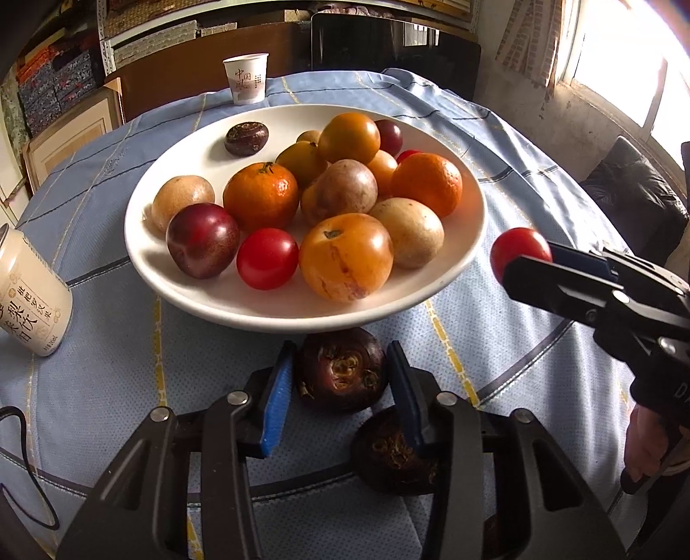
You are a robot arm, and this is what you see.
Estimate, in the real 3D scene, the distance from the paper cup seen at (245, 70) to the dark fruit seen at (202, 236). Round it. 35 centimeters
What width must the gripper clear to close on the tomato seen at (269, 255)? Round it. 3 centimeters
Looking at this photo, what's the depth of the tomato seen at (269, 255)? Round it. 12 centimeters
